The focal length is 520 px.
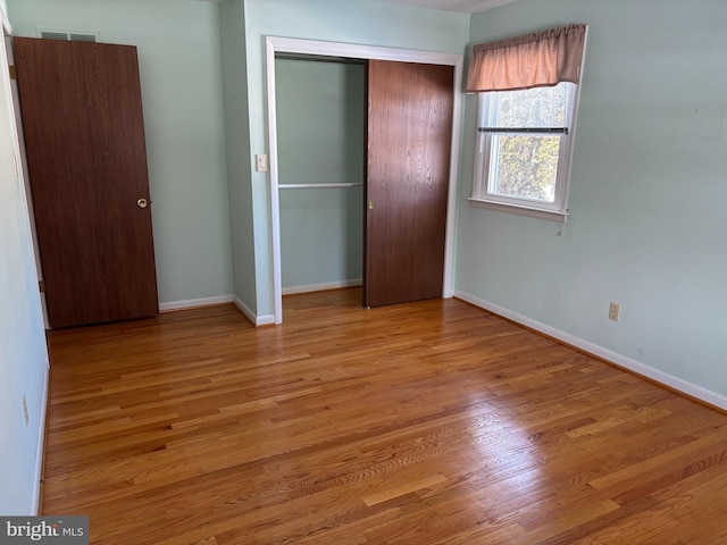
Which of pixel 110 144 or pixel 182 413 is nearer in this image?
pixel 182 413

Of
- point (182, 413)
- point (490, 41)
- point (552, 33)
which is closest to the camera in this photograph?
point (182, 413)

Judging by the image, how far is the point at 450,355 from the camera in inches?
138

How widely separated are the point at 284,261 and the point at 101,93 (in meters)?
2.00

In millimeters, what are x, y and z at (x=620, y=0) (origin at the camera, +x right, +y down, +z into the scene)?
(1520, -1607, 3055)

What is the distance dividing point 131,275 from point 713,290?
12.7 ft

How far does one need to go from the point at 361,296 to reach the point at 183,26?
2.64 metres

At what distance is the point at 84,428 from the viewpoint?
2.56 meters

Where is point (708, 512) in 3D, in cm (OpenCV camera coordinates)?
(136, 94, 203)

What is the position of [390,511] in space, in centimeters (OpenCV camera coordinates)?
(10, 93, 202)

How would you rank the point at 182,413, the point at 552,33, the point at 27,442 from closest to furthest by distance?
the point at 27,442 → the point at 182,413 → the point at 552,33

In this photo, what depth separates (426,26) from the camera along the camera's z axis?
4102 mm

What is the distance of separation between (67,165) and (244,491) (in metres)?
2.76

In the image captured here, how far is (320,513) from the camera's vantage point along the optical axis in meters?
2.00

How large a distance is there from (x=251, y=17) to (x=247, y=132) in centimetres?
75

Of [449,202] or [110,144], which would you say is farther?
[449,202]

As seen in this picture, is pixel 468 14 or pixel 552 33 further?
pixel 468 14

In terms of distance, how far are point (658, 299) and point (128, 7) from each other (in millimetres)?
4066

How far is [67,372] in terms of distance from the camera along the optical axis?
3172 millimetres

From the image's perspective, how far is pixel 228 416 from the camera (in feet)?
8.87

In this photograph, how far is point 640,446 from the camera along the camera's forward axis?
247 cm

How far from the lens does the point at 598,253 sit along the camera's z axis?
3.38 metres

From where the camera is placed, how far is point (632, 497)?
211 centimetres
